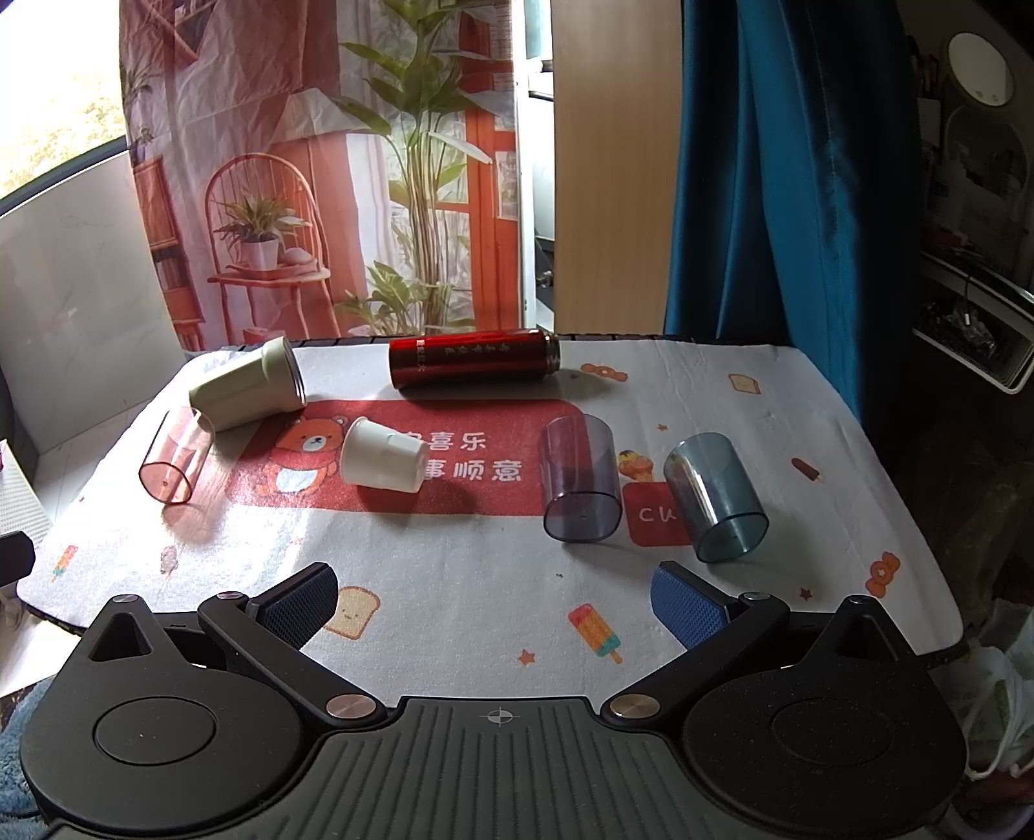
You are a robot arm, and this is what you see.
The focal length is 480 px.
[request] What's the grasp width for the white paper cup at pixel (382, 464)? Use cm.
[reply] 7.6
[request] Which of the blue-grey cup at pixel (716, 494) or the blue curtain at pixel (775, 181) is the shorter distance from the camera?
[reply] blue-grey cup
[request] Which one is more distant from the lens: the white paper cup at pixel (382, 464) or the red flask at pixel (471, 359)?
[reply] red flask
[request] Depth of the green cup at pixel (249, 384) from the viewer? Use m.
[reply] 0.490
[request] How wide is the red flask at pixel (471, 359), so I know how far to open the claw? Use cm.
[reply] 5.7
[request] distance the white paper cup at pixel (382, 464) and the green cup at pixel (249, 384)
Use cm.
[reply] 21.7
